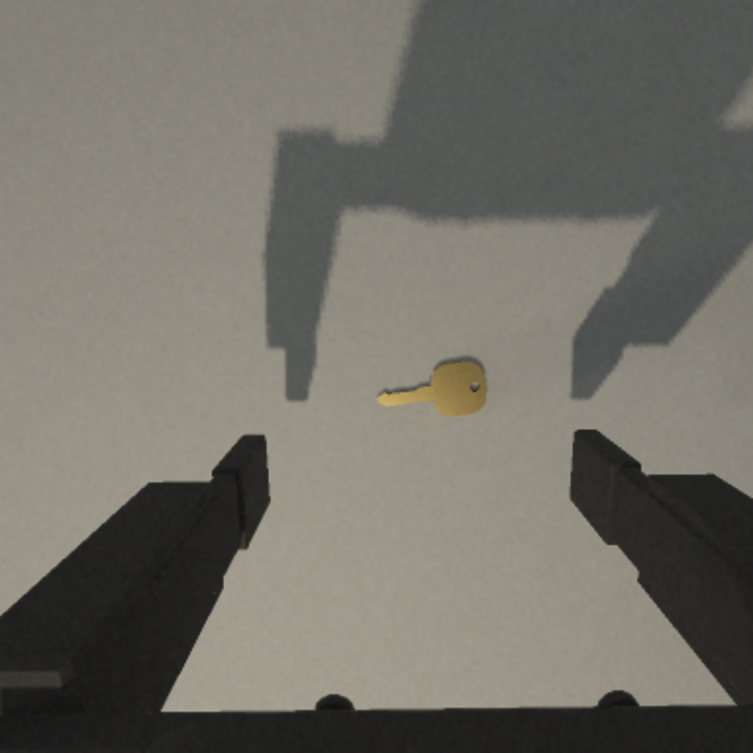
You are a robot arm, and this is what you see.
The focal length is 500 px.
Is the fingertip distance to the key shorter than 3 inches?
yes
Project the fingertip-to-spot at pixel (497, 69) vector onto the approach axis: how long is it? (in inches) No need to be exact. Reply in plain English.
Roughly 2 inches ahead of the tips.
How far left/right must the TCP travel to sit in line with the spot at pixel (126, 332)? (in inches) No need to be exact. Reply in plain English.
That's 5 inches to the left.
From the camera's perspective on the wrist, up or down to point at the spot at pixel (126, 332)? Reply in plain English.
Up in the wrist-cam view.
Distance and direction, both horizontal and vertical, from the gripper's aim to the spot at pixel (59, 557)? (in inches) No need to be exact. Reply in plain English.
6 inches to the left and 2 inches down.
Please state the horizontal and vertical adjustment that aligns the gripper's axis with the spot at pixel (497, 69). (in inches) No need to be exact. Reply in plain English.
The offset is 1 inch to the right and 5 inches up.
